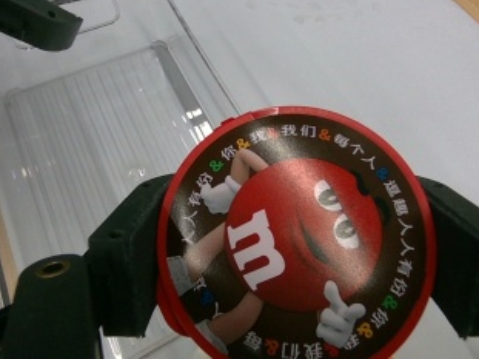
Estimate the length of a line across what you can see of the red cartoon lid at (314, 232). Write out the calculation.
Real size ≈ 6.2 cm
Edges: (159, 232), (433, 232)
Size in the image = 433 - 159 = 274 px
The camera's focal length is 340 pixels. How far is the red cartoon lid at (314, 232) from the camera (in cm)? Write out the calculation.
Distance from the camera = focal length · real size / size in the image = 340 · 6.2 / 274 = 7.7 cm
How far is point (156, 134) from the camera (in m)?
0.28
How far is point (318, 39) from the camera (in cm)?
34.5
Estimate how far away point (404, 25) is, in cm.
36.2
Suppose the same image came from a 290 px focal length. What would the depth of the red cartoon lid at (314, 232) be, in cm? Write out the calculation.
Distance from the camera = focal length · real size / size in the image = 290 · 6.2 / 274 = 6.6 cm
